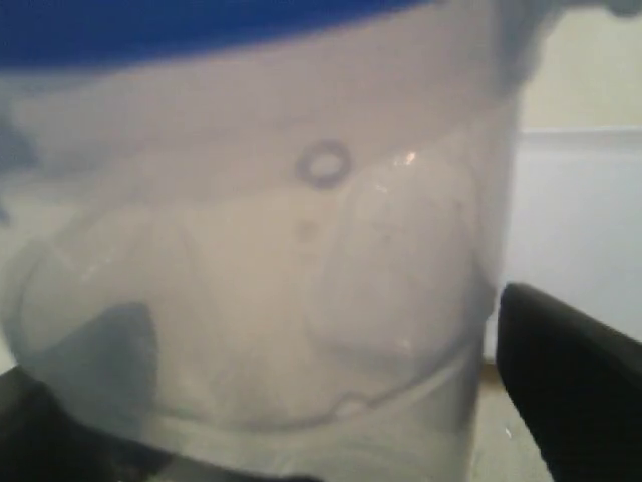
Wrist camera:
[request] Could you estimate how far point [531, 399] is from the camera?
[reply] 0.097 m
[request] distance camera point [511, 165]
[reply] 0.308 m
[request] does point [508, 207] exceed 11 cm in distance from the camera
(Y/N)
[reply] Y
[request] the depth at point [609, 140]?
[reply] 0.313 m
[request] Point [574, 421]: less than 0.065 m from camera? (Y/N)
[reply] N
